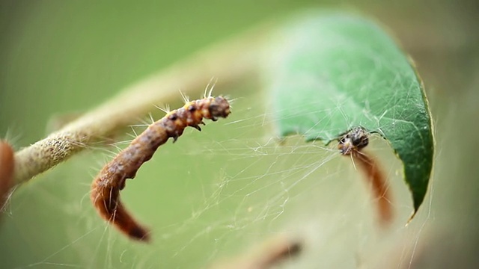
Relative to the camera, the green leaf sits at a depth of 8 centimeters.
